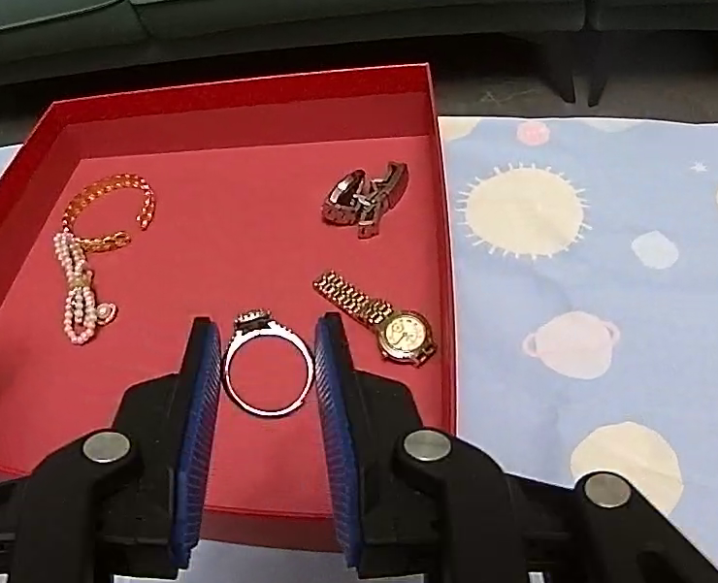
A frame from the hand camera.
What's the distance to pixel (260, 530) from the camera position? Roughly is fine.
The distance between the lens and pixel (260, 530) is 183 mm.
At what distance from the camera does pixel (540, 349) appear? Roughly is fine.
The picture puts pixel (540, 349) at a depth of 245 mm.
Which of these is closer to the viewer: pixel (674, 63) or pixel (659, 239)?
Looking at pixel (674, 63) and pixel (659, 239), what sits nearer the lens is pixel (659, 239).
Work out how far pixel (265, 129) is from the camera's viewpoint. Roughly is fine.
Pixel (265, 129) has a depth from the camera of 341 mm.
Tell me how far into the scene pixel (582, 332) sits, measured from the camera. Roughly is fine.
Looking through the camera, pixel (582, 332) is about 247 mm away.
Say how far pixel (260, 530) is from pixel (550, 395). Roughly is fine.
Going straight from pixel (260, 530) to pixel (550, 395) covers 122 mm.
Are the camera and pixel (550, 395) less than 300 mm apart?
Yes.
